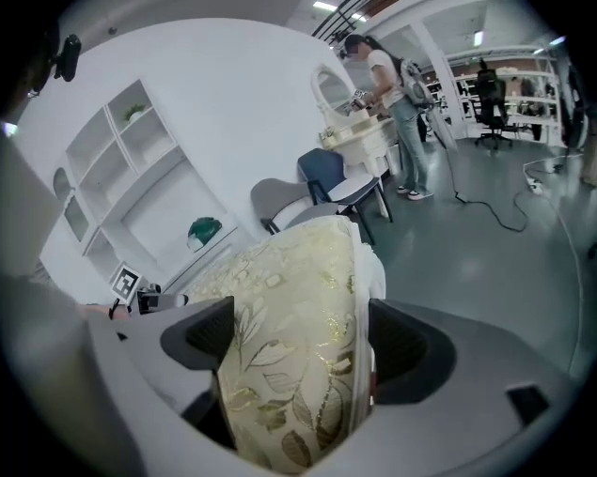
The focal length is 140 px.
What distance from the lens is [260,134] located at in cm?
101.2

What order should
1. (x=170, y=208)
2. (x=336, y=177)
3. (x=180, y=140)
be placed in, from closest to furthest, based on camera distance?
(x=180, y=140)
(x=170, y=208)
(x=336, y=177)

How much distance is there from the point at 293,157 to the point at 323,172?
1.034 feet

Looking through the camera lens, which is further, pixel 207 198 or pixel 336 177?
pixel 336 177

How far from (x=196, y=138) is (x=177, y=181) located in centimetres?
34.9

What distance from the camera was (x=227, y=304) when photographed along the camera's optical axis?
71 mm

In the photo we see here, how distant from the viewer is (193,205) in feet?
3.08

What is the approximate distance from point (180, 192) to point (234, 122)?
0.69 m

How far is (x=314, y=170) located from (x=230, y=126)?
2.602 ft

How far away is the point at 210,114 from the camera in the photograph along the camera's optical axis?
77.4cm

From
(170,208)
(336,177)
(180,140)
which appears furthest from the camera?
(336,177)

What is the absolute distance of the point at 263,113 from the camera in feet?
3.13

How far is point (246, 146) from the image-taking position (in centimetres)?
99.6

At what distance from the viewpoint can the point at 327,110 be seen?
3.607 ft

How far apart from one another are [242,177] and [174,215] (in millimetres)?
617

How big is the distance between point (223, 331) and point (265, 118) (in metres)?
1.43

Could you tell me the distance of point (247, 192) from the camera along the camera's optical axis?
1.11 meters

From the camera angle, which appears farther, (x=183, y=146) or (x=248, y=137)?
(x=248, y=137)

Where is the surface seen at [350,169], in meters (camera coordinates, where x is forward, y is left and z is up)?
(1.245, -0.501, 0.668)

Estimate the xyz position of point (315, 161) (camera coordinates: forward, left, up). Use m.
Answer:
(1.177, -0.152, 0.690)

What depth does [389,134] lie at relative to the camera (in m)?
1.09

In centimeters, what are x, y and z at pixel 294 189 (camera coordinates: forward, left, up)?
(118.6, 3.3, 42.7)

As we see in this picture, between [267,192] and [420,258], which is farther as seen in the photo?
[267,192]
